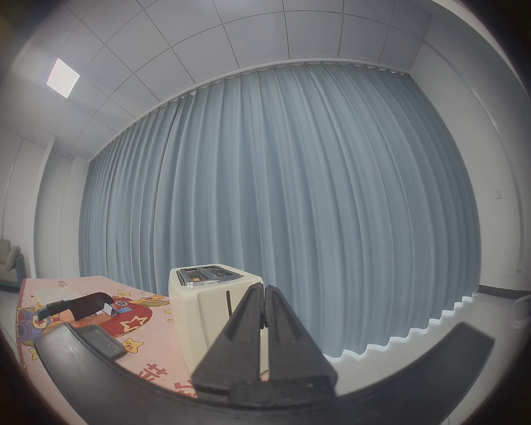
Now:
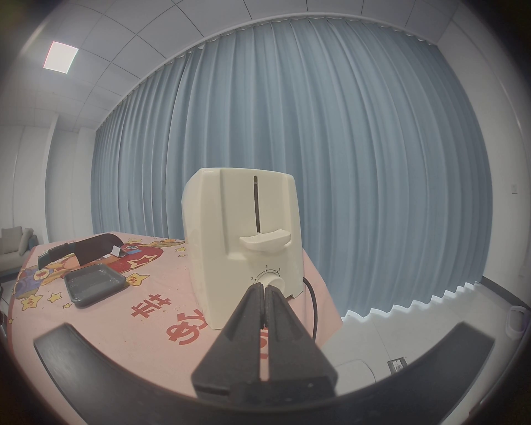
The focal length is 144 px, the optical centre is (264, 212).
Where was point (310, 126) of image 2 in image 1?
[292, 176]
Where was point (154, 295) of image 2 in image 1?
[151, 365]
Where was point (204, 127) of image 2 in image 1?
[192, 175]
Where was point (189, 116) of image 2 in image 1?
[179, 164]
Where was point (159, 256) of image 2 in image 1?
[149, 318]
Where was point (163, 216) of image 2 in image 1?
[151, 261]
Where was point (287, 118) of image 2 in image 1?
[271, 169]
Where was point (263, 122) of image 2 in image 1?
[249, 173]
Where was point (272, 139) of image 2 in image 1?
[257, 189]
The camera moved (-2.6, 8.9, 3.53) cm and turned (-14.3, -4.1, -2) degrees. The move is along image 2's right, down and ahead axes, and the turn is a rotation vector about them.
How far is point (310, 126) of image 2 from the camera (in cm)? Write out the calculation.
Same point in image 1: (292, 176)
Lens distortion: too large to triangulate
Depth by eye ≈ 83.4 cm
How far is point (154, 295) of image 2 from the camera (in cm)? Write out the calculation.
Same point in image 1: (151, 365)
Lens distortion: too large to triangulate
Depth by eye ≈ 15.9 cm
